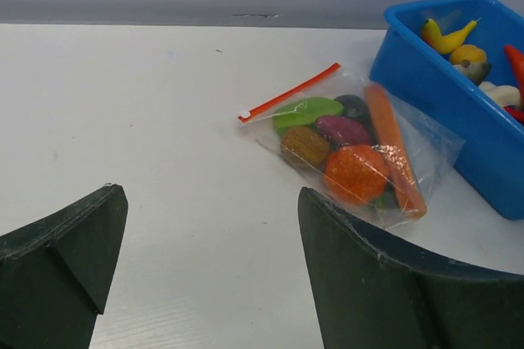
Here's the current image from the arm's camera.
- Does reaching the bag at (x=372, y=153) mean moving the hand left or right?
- From what I can see, right.
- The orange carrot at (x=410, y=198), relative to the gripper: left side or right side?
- Right for the orange carrot at (x=410, y=198).
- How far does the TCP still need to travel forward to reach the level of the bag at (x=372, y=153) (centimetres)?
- The bag at (x=372, y=153): 20.7 centimetres.
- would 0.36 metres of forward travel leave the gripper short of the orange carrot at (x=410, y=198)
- No.
